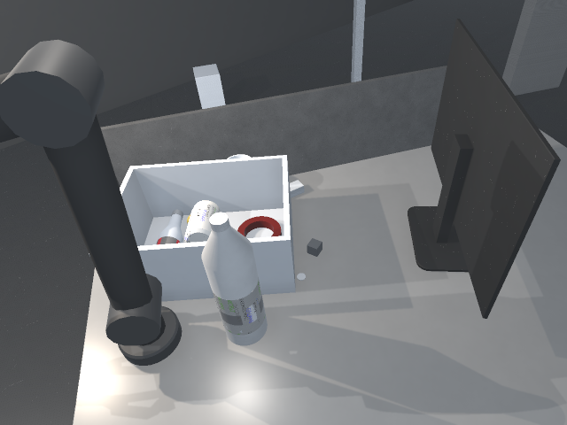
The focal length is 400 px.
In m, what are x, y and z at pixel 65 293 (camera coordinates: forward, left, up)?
(1.896, 1.024, -0.381)

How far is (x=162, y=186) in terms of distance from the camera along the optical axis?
1.050 metres

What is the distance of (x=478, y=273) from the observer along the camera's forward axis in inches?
29.11

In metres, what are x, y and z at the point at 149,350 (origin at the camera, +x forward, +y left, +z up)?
(0.778, 0.260, -0.267)

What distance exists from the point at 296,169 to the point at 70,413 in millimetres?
1237

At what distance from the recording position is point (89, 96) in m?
0.460

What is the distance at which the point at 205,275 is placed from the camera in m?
0.849

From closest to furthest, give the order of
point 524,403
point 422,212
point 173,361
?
point 524,403, point 173,361, point 422,212

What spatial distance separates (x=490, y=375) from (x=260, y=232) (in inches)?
23.68

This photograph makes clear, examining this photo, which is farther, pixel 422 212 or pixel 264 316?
pixel 422 212

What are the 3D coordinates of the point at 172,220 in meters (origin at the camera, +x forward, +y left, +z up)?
(1.036, 0.287, -0.022)

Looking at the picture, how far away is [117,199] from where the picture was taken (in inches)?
22.92

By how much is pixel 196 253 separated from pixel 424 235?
55.6 centimetres

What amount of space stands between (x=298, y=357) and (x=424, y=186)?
63.2 centimetres

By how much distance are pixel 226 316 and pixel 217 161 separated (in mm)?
419

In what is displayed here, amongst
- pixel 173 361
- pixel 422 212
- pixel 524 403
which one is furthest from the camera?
pixel 422 212

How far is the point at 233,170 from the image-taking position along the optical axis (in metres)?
1.019

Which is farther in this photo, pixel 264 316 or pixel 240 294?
pixel 264 316

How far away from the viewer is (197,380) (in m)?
0.761

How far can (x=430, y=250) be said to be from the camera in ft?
3.084

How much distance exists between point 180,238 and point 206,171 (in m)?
0.182

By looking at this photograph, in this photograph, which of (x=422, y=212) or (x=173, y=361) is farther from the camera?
(x=422, y=212)

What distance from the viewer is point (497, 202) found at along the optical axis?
0.657m
